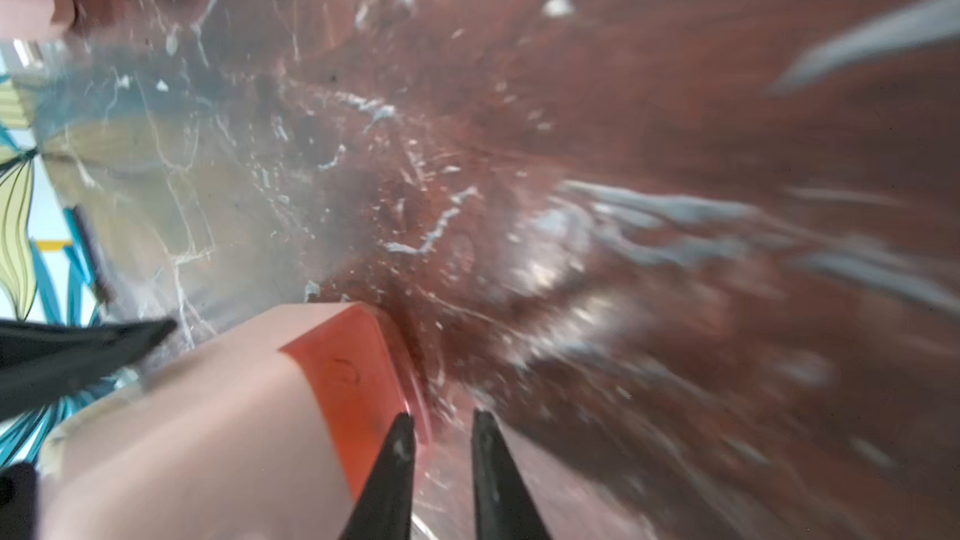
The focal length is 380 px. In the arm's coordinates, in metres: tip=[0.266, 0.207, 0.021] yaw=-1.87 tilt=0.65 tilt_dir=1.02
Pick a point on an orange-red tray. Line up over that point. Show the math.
Orange-red tray: at (354, 381)
Spot straight below the gripper: (472, 397)
Error right in the picture ≈ -0.024 m
Error up in the picture ≈ 0.007 m
Picture right, in the arm's axes = (cos(yaw), sin(yaw)) = (cos(-1.87), sin(-1.87)) = (-0.295, -0.956)
Picture up, in the arm's axes = (-sin(yaw), cos(yaw)) = (0.956, -0.295)
Move = error right × picture right + error up × picture up = -0.024 × (-0.295, -0.956) + 0.007 × (0.956, -0.295) = (0.014, 0.021) m
Goal = tip + move = (0.266, 0.207) + (0.014, 0.021) = (0.280, 0.228) m
Length of the move = √(0.014² + 0.021²) = 0.025 m
Lined up to begin with (within 0.02 m)? 0.025 ≥ 0.02, so no
